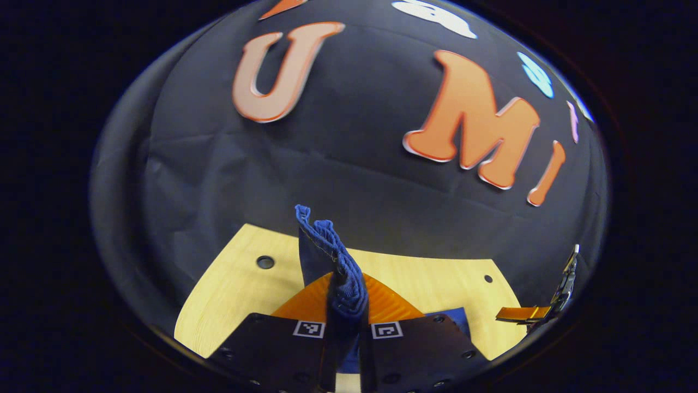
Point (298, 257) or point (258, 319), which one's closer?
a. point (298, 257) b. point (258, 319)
b. point (258, 319)
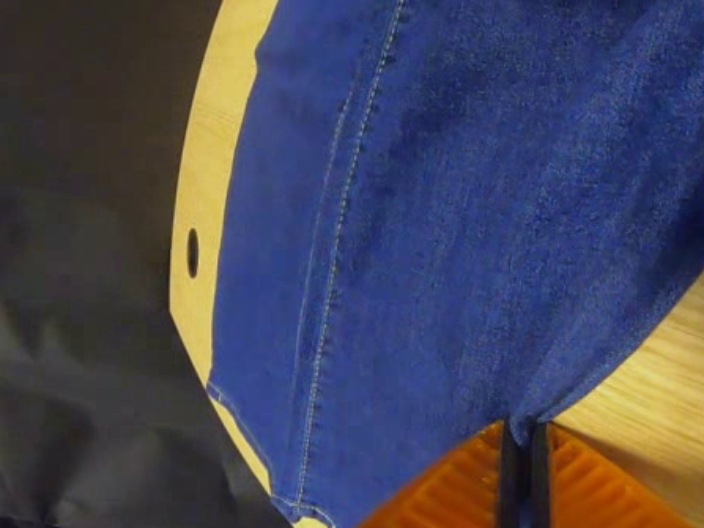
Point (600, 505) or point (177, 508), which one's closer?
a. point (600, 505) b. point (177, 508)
a. point (600, 505)
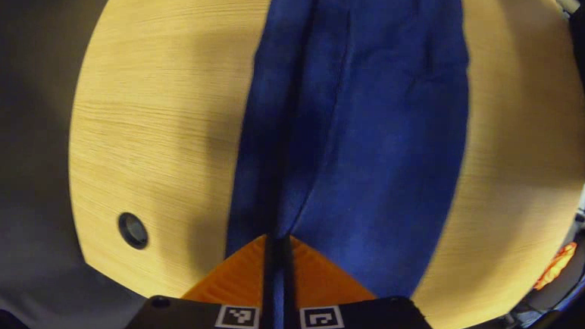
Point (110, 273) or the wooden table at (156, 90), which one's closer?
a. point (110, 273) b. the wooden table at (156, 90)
b. the wooden table at (156, 90)
